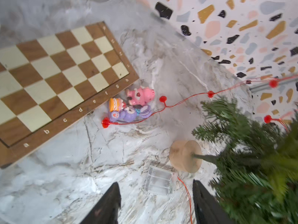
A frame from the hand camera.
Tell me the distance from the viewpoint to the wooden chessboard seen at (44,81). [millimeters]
Roughly 196 mm.
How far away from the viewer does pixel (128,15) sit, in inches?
Roughly 13.0 in.
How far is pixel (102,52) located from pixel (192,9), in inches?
Roughly 12.4 in.
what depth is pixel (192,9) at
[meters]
Roughly 0.380 m.
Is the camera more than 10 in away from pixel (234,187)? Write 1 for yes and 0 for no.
0
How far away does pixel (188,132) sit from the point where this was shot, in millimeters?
Roughly 372 mm.
